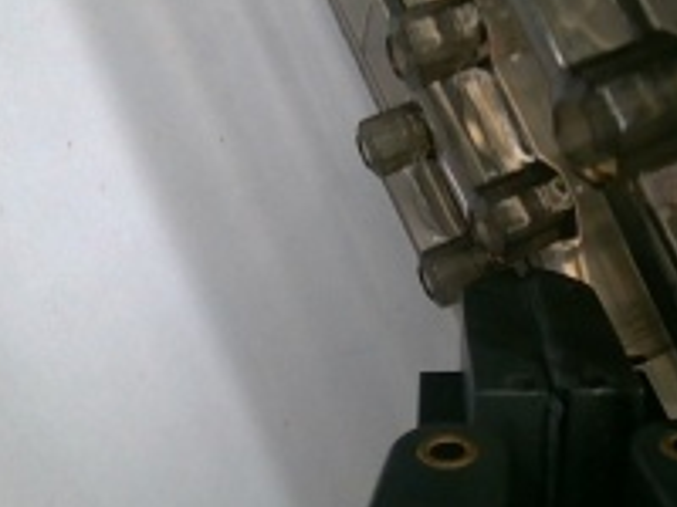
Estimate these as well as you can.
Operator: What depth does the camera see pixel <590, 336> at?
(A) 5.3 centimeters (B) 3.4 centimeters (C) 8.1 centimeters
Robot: C
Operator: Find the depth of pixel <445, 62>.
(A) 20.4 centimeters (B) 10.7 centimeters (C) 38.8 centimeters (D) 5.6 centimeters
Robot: B
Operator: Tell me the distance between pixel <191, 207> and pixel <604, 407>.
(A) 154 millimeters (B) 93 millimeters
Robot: B
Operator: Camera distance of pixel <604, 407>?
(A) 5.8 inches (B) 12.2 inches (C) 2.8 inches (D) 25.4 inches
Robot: C
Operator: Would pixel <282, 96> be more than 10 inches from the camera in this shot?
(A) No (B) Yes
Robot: A
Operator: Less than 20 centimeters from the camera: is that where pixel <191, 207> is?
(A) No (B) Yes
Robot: B
